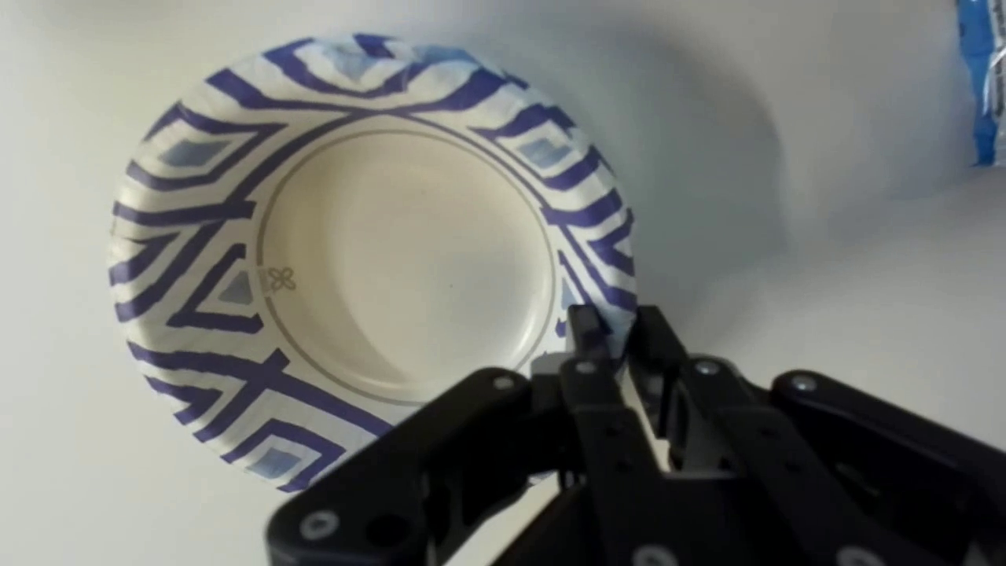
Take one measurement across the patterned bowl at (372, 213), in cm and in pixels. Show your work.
Actual size ~ 13.7 cm
Opposite edges: (128, 337), (586, 139)
Size in pixels = sqrt((586 - 128)**2 + (337 - 139)**2) = 499 px
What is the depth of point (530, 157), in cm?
14.4
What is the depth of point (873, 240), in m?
0.19
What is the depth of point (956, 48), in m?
0.17
